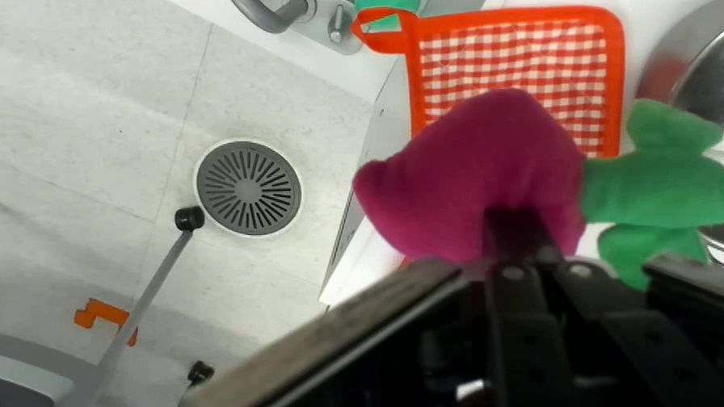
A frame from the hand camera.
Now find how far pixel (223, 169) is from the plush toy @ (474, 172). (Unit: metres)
1.229

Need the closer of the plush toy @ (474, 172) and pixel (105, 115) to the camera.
plush toy @ (474, 172)

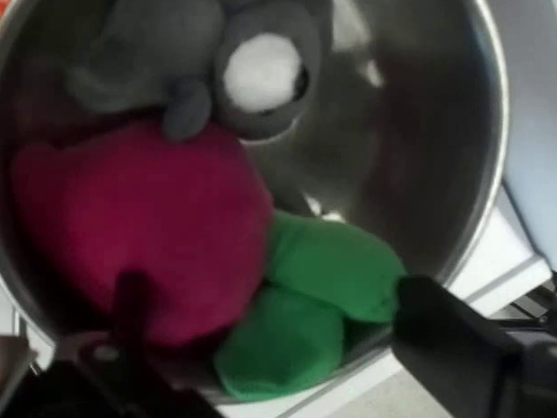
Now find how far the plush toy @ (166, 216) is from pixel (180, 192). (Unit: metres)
0.007

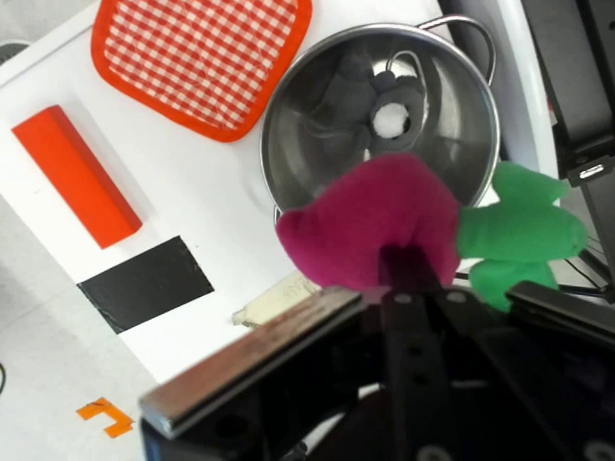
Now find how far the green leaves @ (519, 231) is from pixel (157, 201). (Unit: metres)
0.239

